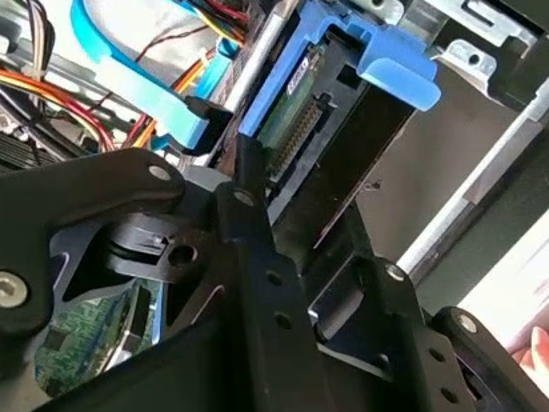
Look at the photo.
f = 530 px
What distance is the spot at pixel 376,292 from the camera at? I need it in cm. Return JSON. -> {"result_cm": 11.4}
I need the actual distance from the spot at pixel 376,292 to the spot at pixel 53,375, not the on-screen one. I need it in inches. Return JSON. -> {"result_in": 15.1}
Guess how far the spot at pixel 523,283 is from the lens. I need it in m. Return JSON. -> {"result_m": 0.422}
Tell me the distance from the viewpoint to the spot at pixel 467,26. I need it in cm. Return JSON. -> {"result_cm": 15.2}
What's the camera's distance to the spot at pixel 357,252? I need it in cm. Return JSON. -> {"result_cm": 12.9}
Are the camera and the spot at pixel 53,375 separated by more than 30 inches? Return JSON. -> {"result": false}
